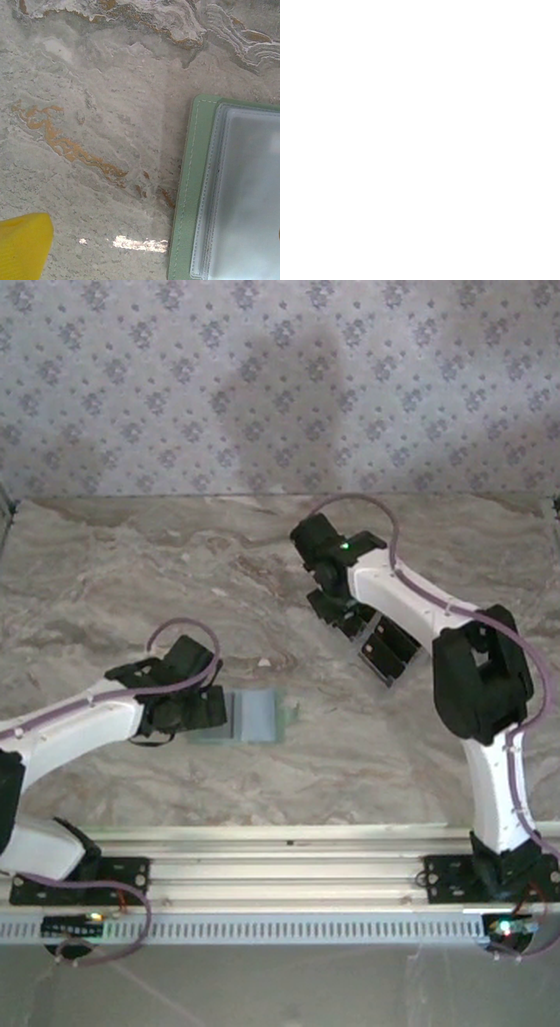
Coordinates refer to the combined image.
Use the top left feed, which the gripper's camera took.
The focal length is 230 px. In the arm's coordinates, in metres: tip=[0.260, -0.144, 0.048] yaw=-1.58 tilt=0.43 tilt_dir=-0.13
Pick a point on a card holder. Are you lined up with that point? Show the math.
Card holder: at (184, 193)
Where the gripper would land: (162, 201)
Gap right in the image ≈ 0.012 m
Gap up in the image ≈ 0.006 m
Image right, in the arm's axes = (cos(yaw), sin(yaw)) = (cos(-1.58), sin(-1.58)) = (-0.009, -1.000)
Image up, in the arm's axes = (-sin(yaw), cos(yaw)) = (1.000, -0.009)
Move = gap right · image right + gap up · image up = 0.012 · (-0.009, -1.000) + 0.006 · (1.000, -0.009) = (0.006, -0.012) m
Target = tip + move = (0.260, -0.144) + (0.006, -0.012) = (0.266, -0.156) m
Length of the move = √(0.006² + (-0.012)²) = 0.013 m
Lined up (within 0.02 m)? 0.013 < 0.02, so yes
